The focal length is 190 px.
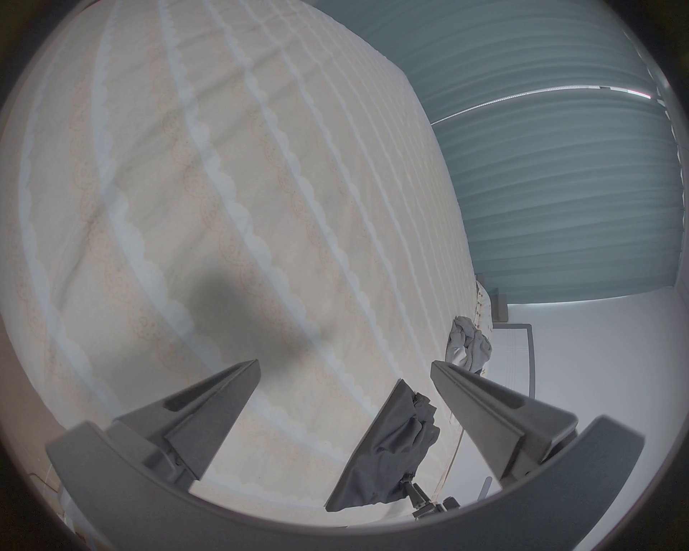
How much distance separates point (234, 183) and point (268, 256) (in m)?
0.07

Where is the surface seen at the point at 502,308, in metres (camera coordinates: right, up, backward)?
(1.453, -0.299, -1.360)

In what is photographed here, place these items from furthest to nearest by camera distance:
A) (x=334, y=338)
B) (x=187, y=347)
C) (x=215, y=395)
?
(x=334, y=338), (x=187, y=347), (x=215, y=395)

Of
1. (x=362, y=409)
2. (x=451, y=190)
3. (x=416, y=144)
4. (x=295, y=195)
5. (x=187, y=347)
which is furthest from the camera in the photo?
(x=451, y=190)

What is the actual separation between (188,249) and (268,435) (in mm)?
161

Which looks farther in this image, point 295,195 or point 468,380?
point 295,195

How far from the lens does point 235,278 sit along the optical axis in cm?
12.4

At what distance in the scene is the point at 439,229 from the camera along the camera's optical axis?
1.731ft

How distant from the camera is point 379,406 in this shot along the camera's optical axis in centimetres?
23.9

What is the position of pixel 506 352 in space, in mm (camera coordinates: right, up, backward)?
(1220, -569, -1047)

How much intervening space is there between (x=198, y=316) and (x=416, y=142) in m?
0.68

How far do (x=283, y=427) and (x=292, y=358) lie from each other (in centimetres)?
6.7

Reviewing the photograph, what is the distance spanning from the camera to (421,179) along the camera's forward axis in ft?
1.50

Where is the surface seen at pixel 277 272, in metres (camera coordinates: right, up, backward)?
(-0.055, 0.003, -0.150)

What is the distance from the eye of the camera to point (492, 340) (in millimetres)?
1191

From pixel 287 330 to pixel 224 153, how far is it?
6.21 inches

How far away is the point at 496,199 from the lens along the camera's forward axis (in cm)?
107.8

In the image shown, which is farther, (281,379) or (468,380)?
(281,379)

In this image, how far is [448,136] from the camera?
40.03 inches

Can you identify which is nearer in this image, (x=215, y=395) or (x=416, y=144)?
(x=215, y=395)

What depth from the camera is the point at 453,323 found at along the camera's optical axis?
574 mm

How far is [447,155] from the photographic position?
3.624 ft

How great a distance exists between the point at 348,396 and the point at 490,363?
4.741ft
